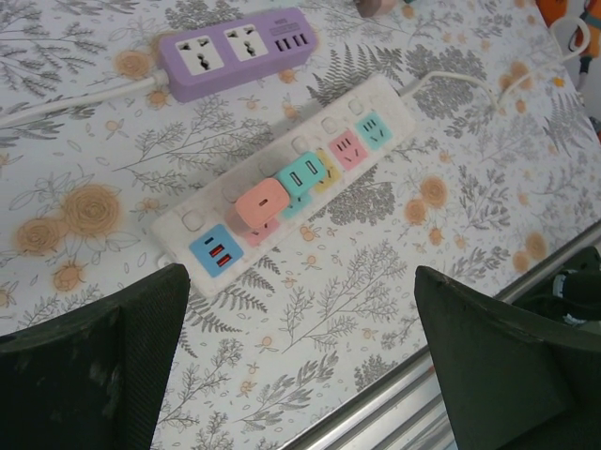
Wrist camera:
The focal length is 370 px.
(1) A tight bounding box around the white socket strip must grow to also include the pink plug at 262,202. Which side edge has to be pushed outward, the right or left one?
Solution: Left.
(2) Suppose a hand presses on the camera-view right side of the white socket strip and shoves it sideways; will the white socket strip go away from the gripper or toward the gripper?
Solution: Toward the gripper.
